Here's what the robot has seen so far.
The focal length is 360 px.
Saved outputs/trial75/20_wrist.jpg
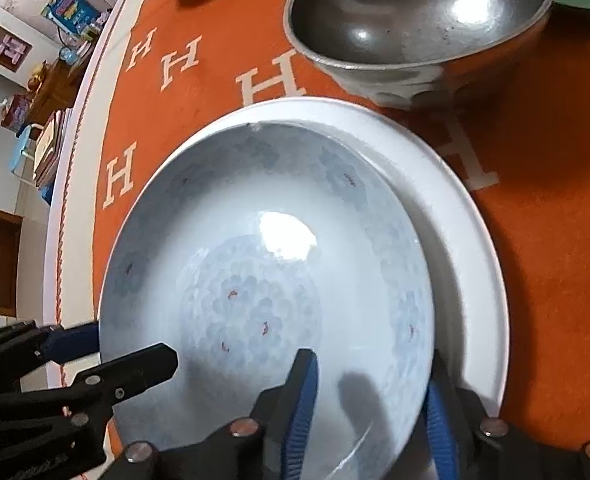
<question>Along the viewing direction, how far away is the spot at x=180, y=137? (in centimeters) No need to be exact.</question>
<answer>23 centimetres</answer>
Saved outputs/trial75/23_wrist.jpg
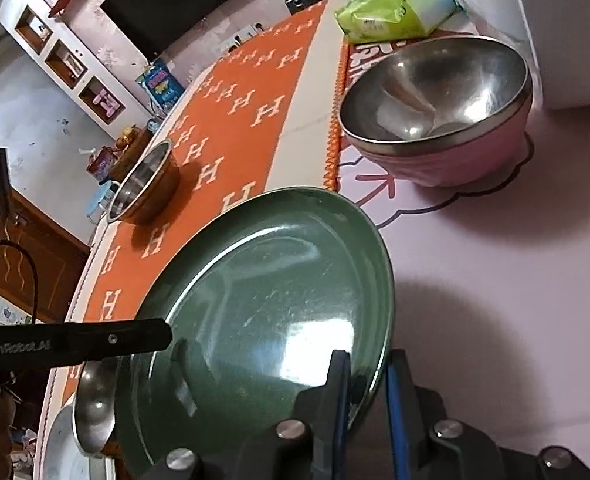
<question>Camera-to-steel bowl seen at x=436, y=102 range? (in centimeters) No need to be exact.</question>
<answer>22 centimetres</answer>
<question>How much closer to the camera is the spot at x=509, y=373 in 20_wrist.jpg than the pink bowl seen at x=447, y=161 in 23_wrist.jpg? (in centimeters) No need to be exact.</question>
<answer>6 centimetres</answer>
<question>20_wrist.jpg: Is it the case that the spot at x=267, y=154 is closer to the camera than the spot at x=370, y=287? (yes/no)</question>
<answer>no</answer>
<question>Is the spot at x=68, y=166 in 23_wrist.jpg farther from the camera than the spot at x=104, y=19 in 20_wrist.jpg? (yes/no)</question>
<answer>yes</answer>
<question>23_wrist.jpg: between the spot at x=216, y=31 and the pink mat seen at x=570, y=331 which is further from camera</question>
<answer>the spot at x=216, y=31</answer>
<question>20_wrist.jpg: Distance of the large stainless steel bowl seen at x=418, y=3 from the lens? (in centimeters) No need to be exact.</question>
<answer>13 centimetres</answer>
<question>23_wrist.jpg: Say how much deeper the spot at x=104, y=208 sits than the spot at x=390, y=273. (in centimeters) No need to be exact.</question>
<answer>215 centimetres</answer>
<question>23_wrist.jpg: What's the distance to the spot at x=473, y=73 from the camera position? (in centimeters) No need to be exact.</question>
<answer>19 centimetres</answer>
